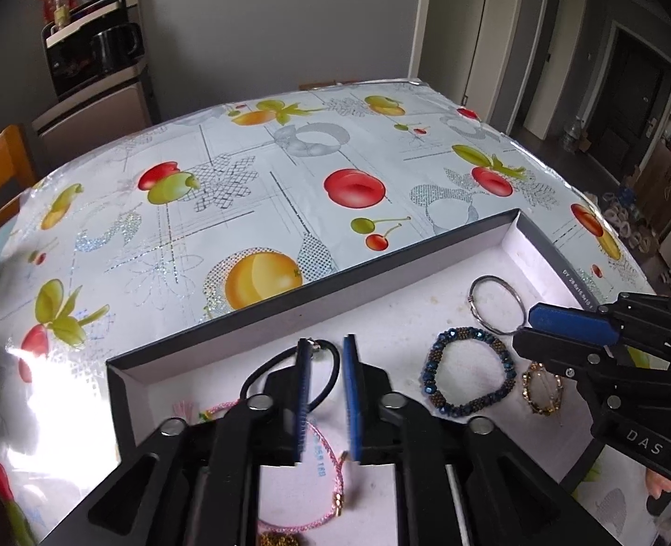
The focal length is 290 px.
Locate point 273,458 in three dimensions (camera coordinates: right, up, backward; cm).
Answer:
(-1.6, -5.0, -6.5)

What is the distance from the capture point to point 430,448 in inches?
2.26

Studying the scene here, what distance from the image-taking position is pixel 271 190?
0.24 metres

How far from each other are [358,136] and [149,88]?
92.7cm

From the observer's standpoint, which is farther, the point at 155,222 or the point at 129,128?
the point at 129,128

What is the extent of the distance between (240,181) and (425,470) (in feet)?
0.87

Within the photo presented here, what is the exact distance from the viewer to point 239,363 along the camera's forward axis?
5.91 inches

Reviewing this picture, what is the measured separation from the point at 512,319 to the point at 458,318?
0.151 ft

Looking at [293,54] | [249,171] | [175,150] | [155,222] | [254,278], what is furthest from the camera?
[293,54]

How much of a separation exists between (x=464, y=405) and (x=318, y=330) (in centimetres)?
9.7

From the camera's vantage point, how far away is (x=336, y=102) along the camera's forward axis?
380mm

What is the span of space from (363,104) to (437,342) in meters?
0.37

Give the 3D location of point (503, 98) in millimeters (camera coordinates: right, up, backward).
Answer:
(1324, 1362, -1661)

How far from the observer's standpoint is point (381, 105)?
0.39 metres

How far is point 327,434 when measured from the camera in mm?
131

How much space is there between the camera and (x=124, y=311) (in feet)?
0.55

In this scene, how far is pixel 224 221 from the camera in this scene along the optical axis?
8.67 inches

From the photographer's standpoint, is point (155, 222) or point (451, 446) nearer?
point (451, 446)

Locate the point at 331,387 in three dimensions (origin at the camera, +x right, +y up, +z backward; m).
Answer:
(-0.002, -0.060, -0.145)

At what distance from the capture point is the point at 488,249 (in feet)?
0.69

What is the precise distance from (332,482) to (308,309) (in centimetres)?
9.3

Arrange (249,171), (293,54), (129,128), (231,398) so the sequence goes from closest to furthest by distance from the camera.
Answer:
(231,398)
(249,171)
(129,128)
(293,54)

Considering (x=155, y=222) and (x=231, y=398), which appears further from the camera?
(x=155, y=222)
